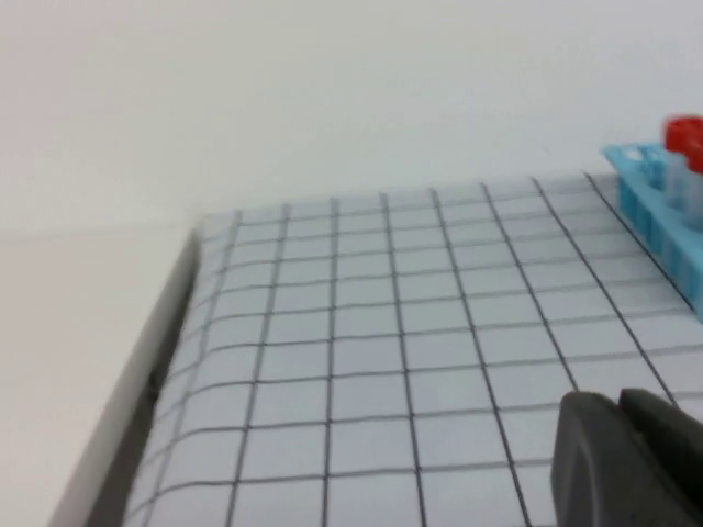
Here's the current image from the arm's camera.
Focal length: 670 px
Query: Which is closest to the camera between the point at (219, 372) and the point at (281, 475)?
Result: the point at (281, 475)
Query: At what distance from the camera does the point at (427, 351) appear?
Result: about 429 mm
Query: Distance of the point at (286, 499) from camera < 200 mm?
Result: nope
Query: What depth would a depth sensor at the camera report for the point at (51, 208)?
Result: about 676 mm
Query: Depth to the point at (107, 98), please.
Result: about 618 mm
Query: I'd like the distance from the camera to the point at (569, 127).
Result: about 617 mm
